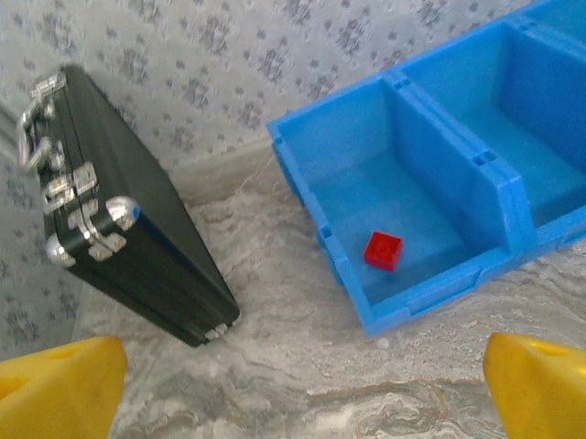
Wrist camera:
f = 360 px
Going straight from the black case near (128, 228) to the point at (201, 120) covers 35 cm.
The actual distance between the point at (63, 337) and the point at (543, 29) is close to 70 cm.
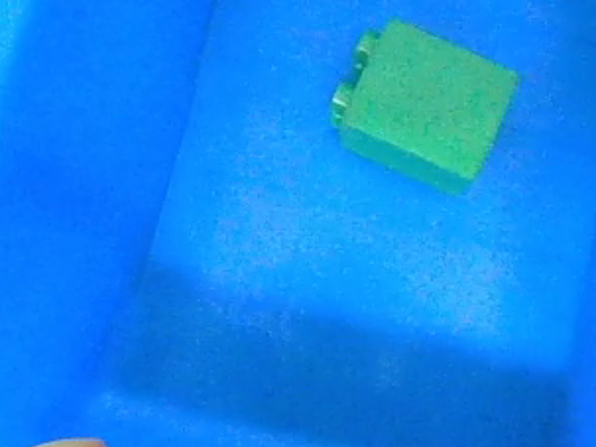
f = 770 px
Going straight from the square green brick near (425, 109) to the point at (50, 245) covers 10 cm.
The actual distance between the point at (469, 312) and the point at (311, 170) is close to 6 cm.
